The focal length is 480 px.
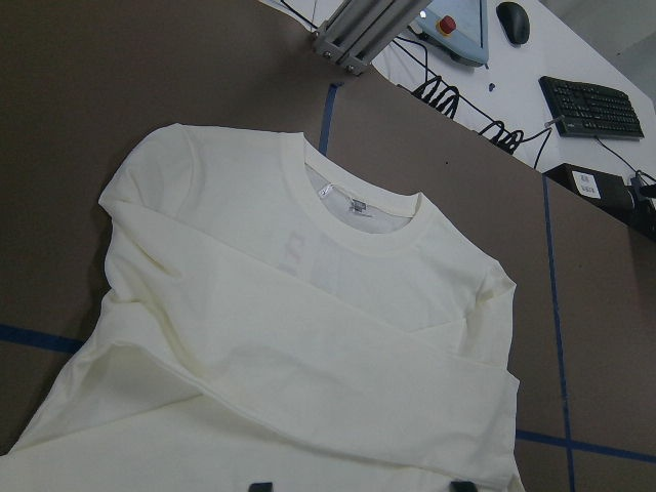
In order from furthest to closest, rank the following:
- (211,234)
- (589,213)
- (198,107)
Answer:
(589,213), (198,107), (211,234)

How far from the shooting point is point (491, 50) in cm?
100.8

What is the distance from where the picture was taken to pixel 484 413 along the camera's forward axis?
517 millimetres

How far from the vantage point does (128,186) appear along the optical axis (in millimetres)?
383

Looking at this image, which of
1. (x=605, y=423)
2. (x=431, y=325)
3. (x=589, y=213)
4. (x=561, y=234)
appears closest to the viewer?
(x=431, y=325)

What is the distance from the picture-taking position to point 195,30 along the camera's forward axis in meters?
0.471

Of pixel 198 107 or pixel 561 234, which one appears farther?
pixel 561 234

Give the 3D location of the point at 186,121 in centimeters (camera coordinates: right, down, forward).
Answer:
(-13.0, -11.6, 43.4)

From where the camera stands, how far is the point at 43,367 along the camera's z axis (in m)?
0.316

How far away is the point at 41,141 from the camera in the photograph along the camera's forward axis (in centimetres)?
36.0

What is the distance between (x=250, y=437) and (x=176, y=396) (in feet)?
0.222

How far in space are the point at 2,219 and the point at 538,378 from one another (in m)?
0.592

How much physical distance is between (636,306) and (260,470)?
28.51 inches

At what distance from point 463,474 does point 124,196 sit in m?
0.409

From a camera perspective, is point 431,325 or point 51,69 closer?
point 51,69

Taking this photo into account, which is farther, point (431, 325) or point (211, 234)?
point (431, 325)

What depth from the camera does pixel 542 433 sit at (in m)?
0.575

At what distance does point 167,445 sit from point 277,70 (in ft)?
1.251

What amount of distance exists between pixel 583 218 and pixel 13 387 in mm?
812

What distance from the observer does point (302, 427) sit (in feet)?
1.319

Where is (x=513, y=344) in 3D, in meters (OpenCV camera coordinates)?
(0.230, 0.120, 0.595)

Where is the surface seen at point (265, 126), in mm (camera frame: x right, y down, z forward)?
(-63, -124, 483)

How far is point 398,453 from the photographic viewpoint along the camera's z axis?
445mm
